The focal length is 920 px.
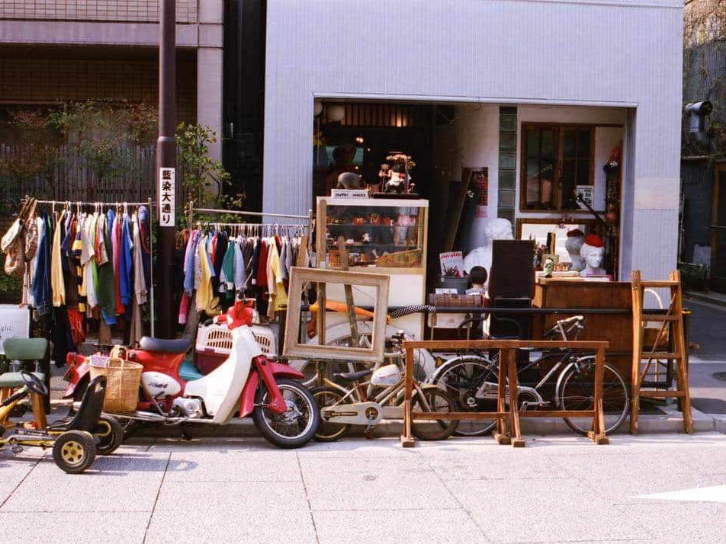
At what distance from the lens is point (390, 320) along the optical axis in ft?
34.2

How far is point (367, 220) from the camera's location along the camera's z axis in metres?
11.3

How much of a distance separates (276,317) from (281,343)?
2.53 feet

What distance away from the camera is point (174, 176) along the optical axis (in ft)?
31.9

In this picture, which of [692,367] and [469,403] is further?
[692,367]

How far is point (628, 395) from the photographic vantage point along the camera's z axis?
9.63 metres

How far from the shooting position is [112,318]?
10137 mm

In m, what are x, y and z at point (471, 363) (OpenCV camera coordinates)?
(1.12, 0.94, 9.49)

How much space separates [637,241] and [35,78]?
394 inches

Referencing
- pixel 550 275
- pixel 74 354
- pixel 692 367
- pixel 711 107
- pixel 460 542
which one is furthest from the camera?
pixel 711 107

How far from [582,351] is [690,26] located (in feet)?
49.1

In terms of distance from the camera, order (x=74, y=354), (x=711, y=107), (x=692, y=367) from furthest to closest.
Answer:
(x=711, y=107) > (x=692, y=367) > (x=74, y=354)

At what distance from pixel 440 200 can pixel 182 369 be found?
8266mm

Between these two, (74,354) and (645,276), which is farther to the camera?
(645,276)

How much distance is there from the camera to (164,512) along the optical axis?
680 cm

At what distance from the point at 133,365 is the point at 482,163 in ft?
25.3

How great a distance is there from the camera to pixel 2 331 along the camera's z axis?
31.3 ft

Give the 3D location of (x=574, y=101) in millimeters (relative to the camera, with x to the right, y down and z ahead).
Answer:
(3037, -2446, 13172)

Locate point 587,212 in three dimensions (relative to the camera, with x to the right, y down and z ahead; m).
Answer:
(3.58, -0.94, 14.65)

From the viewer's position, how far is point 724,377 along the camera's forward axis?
12.4 meters

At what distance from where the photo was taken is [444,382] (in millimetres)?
9485

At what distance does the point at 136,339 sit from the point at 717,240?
16.5 m

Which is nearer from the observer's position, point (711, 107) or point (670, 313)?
point (670, 313)
